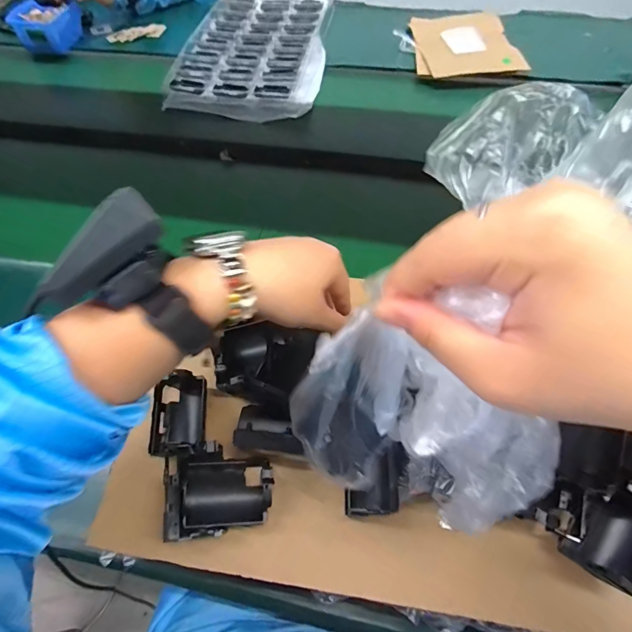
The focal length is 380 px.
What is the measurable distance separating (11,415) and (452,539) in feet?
1.044

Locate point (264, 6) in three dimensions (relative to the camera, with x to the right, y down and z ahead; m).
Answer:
(-0.145, -0.822, 1.076)

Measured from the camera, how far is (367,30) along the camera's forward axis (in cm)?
105.7

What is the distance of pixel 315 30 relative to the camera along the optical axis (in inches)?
39.48

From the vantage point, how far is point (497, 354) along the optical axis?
5.35 inches

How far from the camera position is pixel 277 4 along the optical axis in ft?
3.542

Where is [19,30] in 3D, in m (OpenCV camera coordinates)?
(-0.711, -0.676, 0.913)

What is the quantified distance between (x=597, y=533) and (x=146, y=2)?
1456mm

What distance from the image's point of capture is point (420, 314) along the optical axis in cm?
15.5

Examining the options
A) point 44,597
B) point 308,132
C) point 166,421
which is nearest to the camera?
point 166,421

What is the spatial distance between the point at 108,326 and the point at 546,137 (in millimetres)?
254

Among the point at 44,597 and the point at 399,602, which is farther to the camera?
the point at 44,597

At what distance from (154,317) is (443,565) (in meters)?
0.289

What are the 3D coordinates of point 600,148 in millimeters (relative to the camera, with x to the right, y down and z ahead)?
(119, -70, 176)

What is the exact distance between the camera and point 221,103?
828 millimetres

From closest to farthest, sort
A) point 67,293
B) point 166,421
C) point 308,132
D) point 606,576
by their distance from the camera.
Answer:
point 67,293, point 606,576, point 166,421, point 308,132

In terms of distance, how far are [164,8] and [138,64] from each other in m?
0.198

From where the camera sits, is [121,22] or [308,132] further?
[121,22]

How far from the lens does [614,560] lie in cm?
28.5

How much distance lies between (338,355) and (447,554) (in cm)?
22.9

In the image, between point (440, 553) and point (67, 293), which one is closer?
point (67, 293)

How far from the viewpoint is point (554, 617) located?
28.4 centimetres

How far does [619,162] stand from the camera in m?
0.175
